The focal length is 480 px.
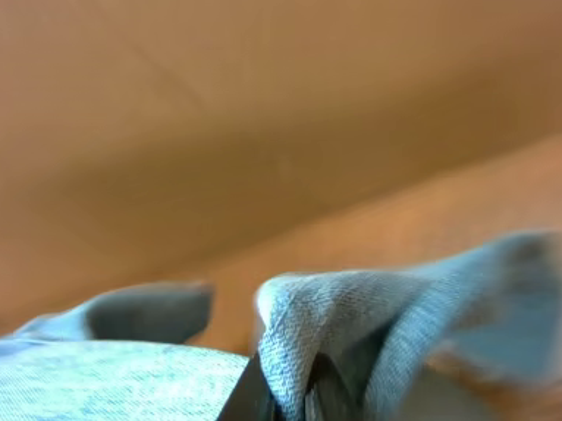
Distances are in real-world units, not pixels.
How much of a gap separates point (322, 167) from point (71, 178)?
296mm

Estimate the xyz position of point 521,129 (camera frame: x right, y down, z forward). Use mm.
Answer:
(270, -90, 524)

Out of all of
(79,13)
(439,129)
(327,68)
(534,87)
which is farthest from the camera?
(439,129)

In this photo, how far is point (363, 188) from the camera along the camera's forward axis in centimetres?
61.8

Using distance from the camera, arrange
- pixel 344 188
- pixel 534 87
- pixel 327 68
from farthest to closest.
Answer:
pixel 344 188 > pixel 534 87 > pixel 327 68

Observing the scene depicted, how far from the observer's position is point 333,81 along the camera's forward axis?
44.6 centimetres

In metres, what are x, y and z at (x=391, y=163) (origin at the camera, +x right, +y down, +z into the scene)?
(0.133, -0.057, 0.570)

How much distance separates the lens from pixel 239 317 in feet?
2.18

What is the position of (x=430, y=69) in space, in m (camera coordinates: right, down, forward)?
(0.140, -0.132, 0.439)

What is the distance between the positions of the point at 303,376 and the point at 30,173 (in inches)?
21.84

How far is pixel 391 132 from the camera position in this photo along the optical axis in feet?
1.70

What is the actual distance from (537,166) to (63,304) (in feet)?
2.66

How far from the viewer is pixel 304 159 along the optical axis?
55.5cm

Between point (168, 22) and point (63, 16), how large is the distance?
0.254ft

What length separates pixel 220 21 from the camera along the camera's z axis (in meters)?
0.38

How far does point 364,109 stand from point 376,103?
0.043 feet

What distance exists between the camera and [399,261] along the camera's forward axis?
570 millimetres

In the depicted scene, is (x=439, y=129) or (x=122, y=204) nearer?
(x=439, y=129)

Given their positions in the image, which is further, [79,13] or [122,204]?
[122,204]

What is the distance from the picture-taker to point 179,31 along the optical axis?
1.254ft

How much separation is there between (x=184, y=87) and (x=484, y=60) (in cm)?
27.9

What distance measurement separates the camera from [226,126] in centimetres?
49.6

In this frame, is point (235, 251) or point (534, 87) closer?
point (534, 87)
